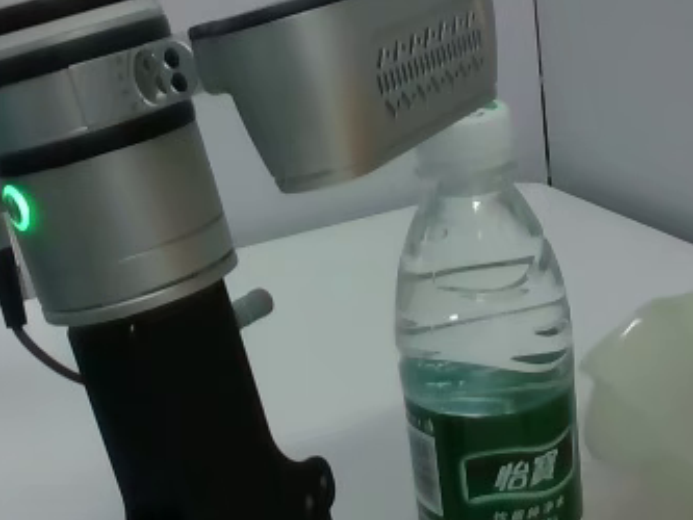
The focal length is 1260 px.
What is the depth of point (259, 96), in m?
0.326
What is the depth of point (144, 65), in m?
0.323
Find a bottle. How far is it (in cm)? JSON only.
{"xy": [481, 298], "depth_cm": 41.1}
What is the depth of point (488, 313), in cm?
41.1
